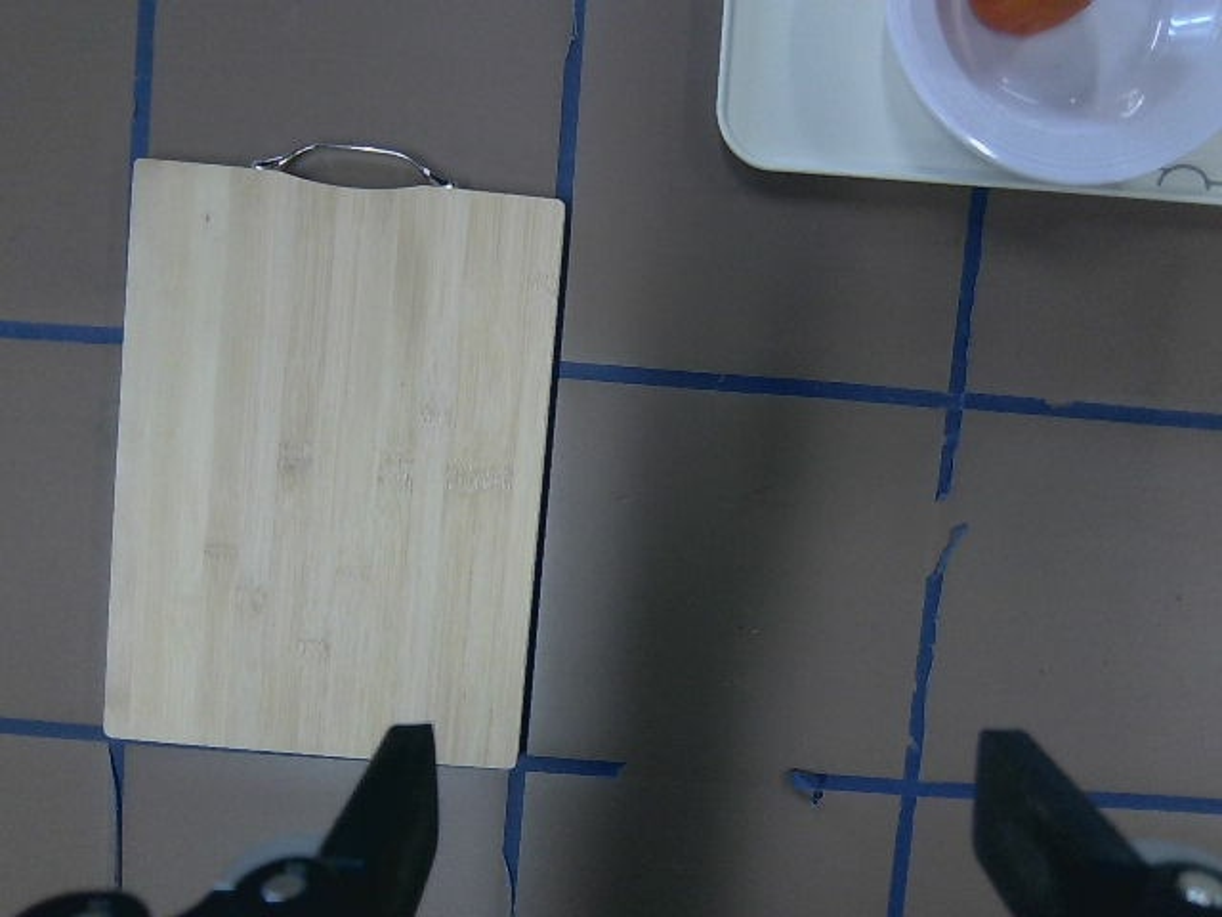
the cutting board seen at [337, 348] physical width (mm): 242
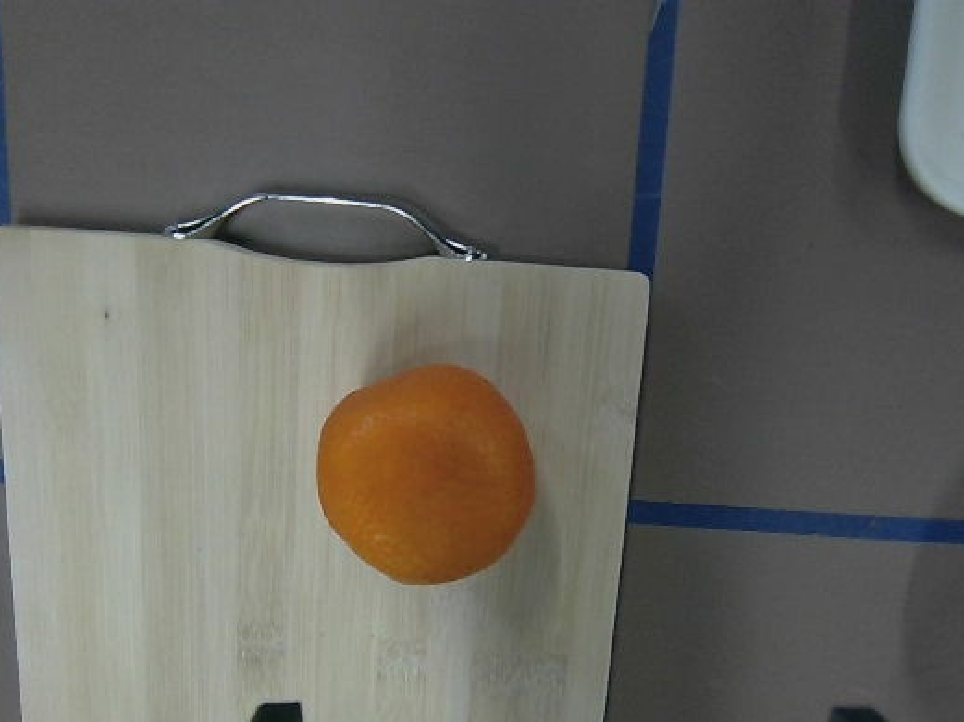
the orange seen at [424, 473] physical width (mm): 63
